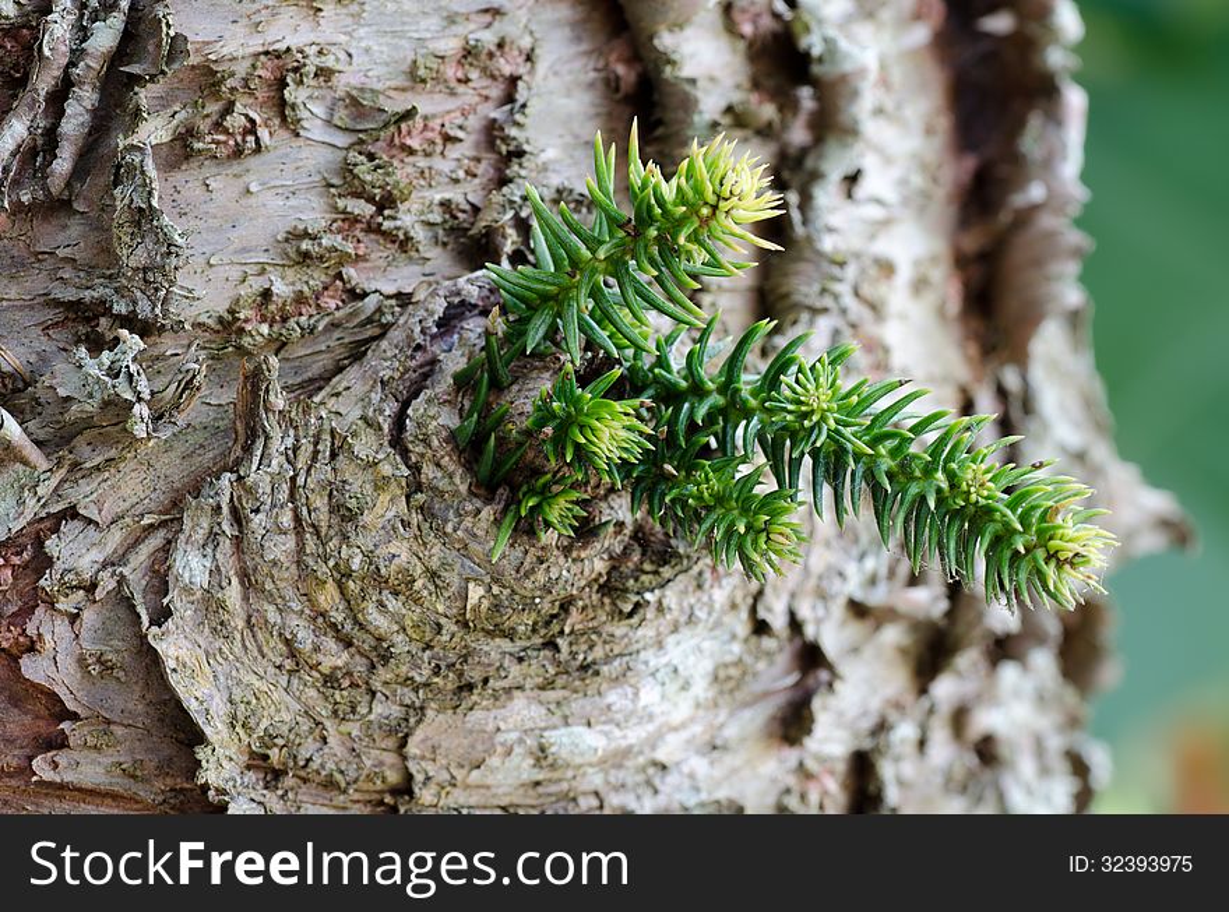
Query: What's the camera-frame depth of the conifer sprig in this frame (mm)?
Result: ~358 mm
